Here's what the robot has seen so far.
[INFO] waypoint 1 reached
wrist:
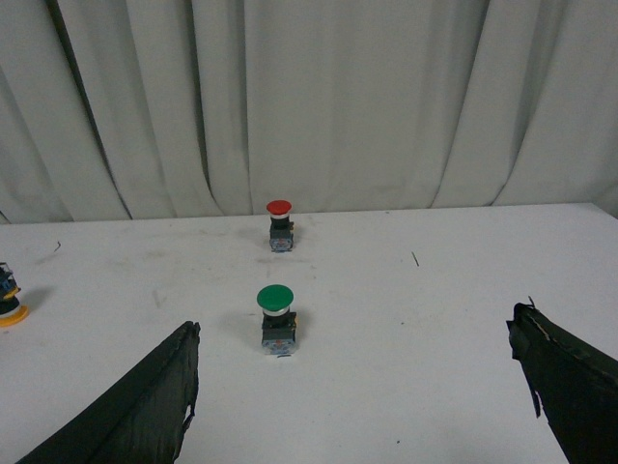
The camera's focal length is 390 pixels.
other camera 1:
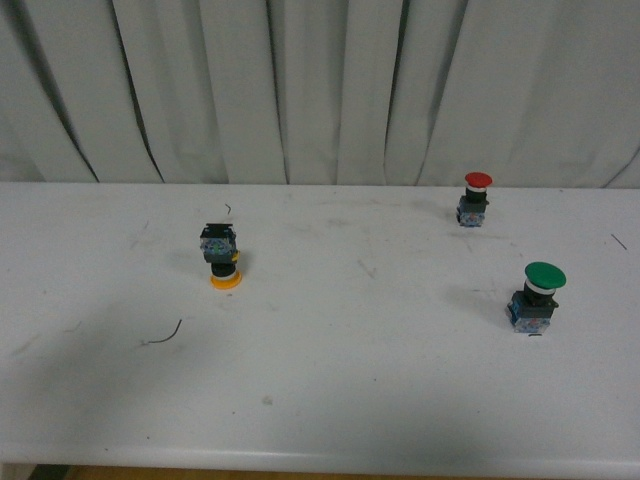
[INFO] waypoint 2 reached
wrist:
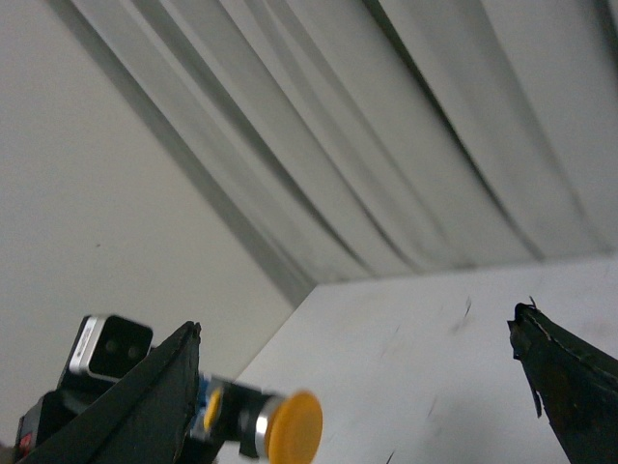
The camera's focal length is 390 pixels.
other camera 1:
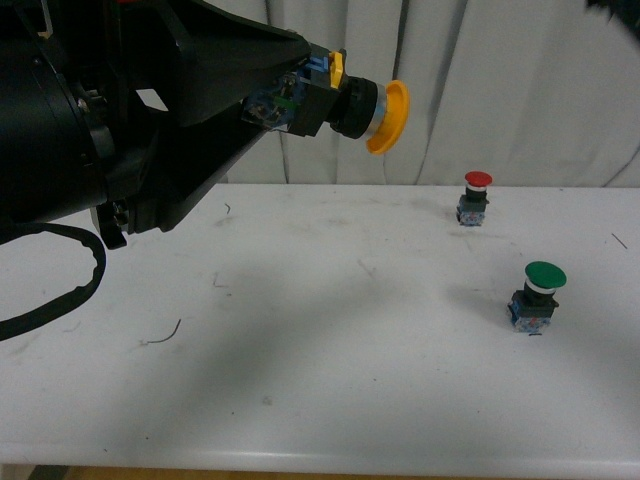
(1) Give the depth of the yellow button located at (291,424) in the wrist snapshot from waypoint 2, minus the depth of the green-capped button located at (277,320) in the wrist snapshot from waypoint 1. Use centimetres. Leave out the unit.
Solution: -23.1
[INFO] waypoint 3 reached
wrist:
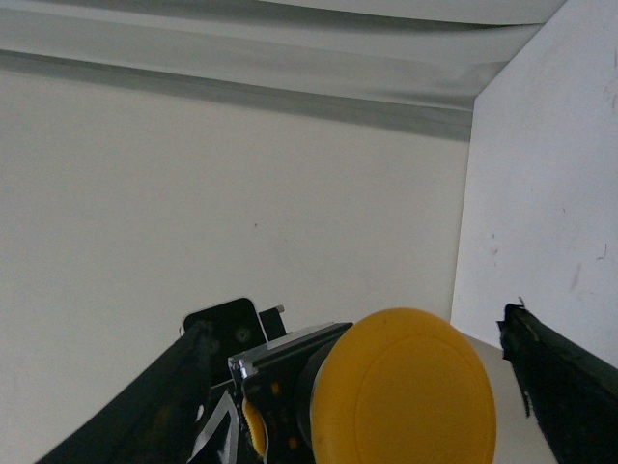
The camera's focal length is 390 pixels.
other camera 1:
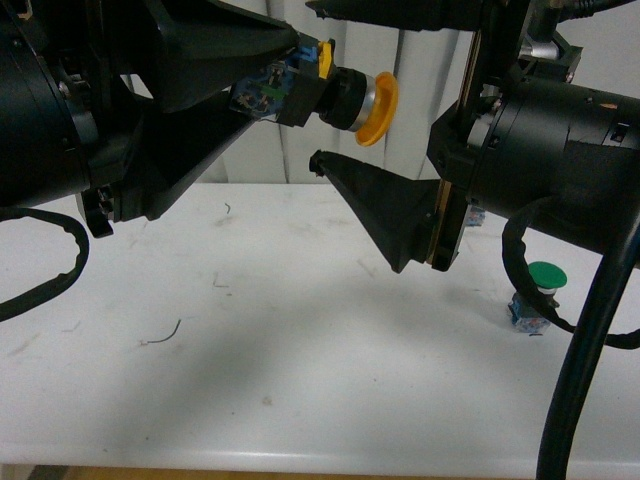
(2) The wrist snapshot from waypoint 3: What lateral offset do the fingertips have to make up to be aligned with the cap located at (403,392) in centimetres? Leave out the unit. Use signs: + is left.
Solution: -1.0
